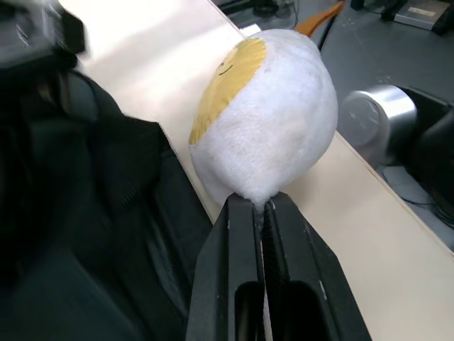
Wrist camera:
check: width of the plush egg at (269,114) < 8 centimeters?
Yes
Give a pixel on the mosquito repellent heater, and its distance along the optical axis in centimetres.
Not in the image
